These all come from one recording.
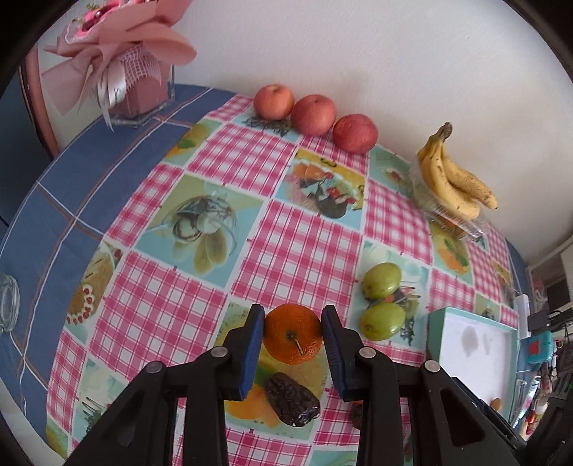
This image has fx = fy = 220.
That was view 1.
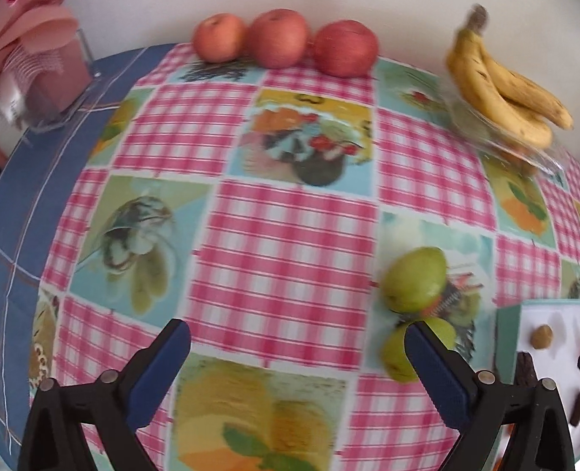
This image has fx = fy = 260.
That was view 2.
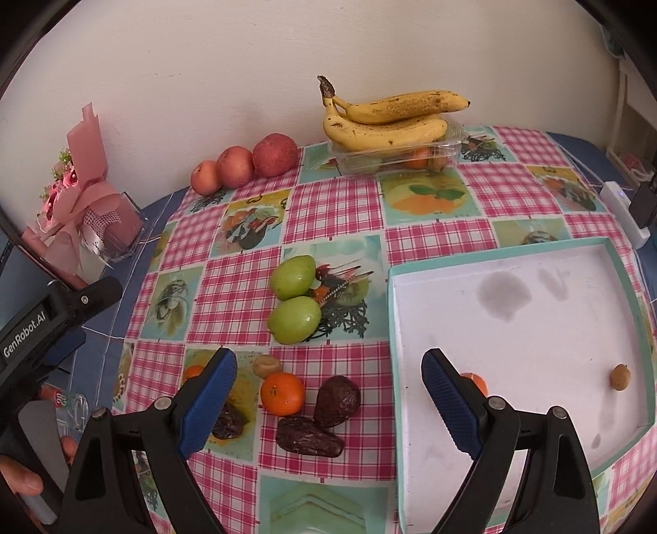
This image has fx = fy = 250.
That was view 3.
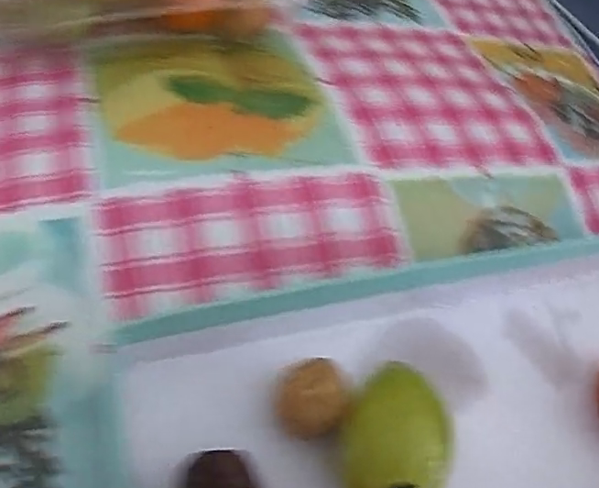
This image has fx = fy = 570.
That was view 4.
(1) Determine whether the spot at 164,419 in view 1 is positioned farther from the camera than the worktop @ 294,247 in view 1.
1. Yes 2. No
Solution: 2.
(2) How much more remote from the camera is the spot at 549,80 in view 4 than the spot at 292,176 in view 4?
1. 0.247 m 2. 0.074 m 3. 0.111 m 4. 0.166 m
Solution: 3.
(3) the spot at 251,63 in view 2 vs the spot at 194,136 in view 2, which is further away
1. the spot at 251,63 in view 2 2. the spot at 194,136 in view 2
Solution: 1.
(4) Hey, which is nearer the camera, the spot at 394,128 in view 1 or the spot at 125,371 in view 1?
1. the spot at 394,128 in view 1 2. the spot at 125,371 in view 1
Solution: 2.
